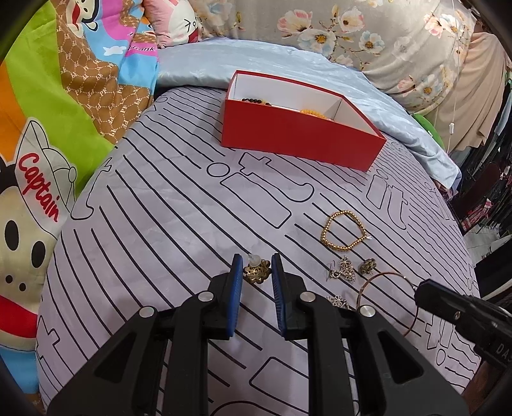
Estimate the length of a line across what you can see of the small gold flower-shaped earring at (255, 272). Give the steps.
True size ≈ 1.8 cm
Edges: (252, 283), (261, 258)
Apparent size = √((261 - 252)² + (283 - 258)²) = 27 px
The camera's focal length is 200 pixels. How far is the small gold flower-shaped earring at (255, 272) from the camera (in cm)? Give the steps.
Distance = focal length · true size / apparent size = 200 · 1.8 / 27 = 13.3 cm
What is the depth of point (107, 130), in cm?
26.4
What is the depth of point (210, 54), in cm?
48.1
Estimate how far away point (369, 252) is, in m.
0.185
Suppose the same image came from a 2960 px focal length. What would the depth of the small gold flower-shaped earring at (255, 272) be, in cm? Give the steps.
Distance = focal length · true size / apparent size = 2960 · 1.8 / 27 = 197.3 cm
